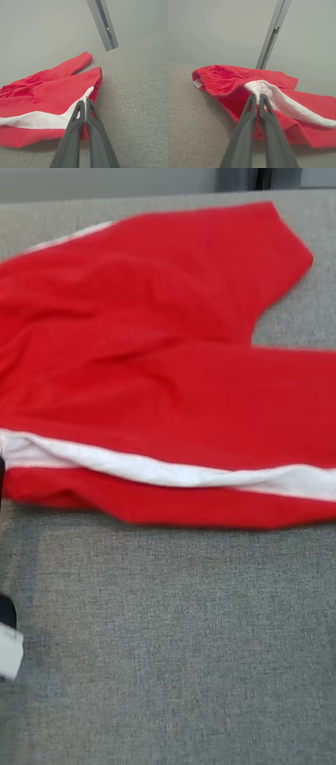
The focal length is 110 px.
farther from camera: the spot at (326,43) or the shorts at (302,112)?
The spot at (326,43)
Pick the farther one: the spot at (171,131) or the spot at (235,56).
The spot at (235,56)
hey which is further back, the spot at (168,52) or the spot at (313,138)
The spot at (168,52)
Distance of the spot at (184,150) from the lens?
5.2 in
